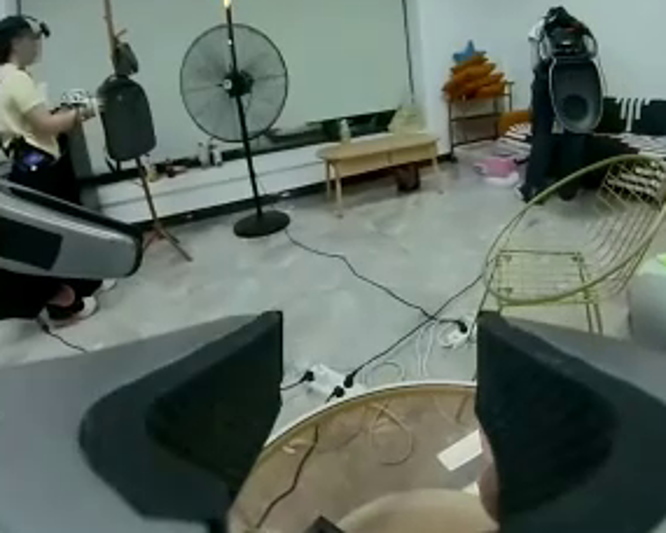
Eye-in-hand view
how much behind the surface at column 449, row 197 is the surface at column 405, row 59
(Unit: feet)
Answer: Approx. 1.3 feet.
Say the depth of the surface at column 223, row 40. (Unit: feet)
Answer: Approx. 6.0 feet.
Say the depth of the surface at column 580, row 188. (Unit: feet)
Answer: Approx. 7.2 feet.
How far from the camera would you say the surface at column 480, row 71 is, in feet?
Answer: Approx. 8.8 feet.
What's farther from the viewpoint: the surface at column 335, row 94 or the surface at column 192, row 59?
Answer: The surface at column 335, row 94.
How far is the surface at column 449, row 197 from the surface at column 480, row 71, in feet?
Answer: Approx. 4.4 feet.
